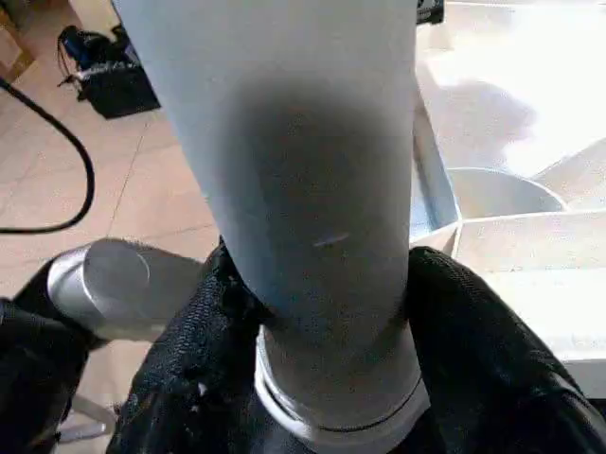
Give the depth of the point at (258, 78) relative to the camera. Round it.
6 centimetres

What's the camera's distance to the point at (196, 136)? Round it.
7 centimetres

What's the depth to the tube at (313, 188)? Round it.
7 centimetres

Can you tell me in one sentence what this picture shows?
A pale grey tube is held between black gripper fingers above a tiled floor, with another grey cylinder on the left and a white tray-like structure on the right.

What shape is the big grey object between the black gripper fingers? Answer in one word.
Cylindrical

